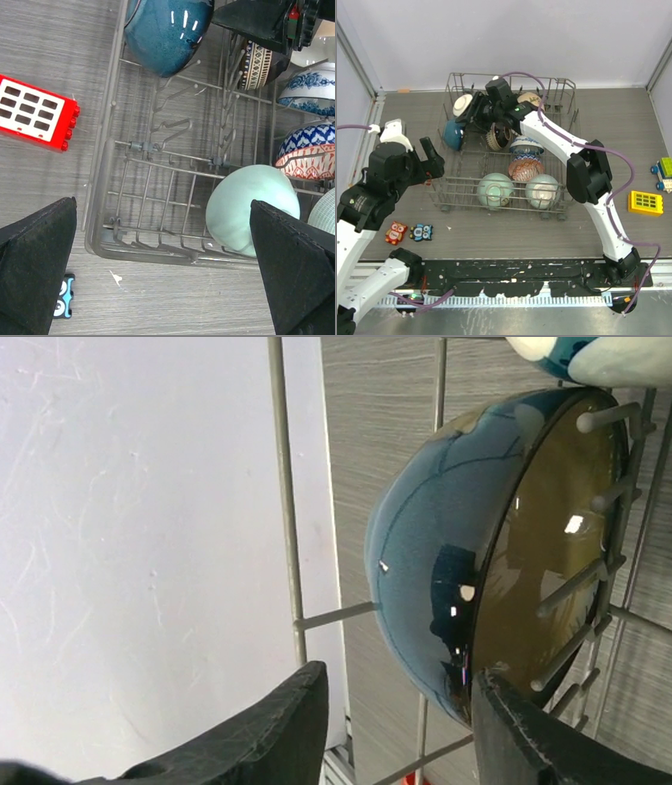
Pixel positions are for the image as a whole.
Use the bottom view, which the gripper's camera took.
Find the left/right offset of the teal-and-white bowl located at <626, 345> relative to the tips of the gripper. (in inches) 2.1 in to the right
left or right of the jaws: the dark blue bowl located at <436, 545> right
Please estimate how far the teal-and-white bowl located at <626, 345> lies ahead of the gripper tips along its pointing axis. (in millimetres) 41 mm
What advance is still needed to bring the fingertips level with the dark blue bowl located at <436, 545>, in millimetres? 22 mm
